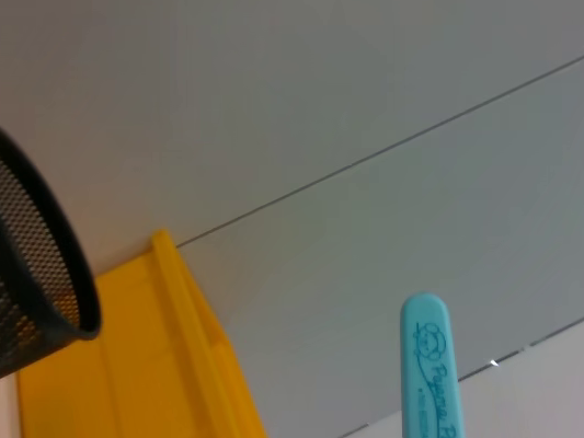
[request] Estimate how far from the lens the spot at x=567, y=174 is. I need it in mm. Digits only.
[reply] 590
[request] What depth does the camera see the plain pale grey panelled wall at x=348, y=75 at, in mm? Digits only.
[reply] 427
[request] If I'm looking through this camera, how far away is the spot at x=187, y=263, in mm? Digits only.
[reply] 484
